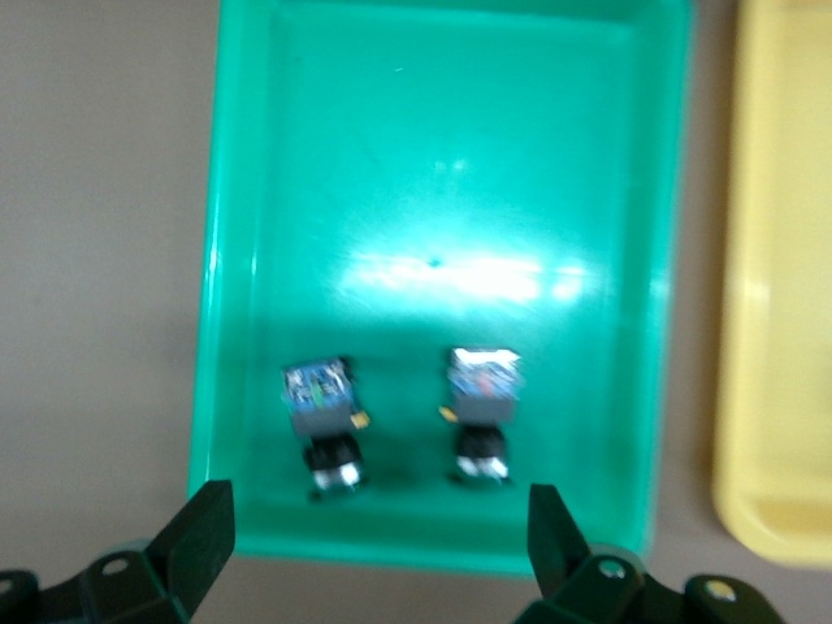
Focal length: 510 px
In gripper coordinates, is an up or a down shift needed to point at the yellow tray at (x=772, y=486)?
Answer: down
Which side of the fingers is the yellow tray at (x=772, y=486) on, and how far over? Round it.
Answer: 22cm right
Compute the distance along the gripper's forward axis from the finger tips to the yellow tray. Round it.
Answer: 12cm
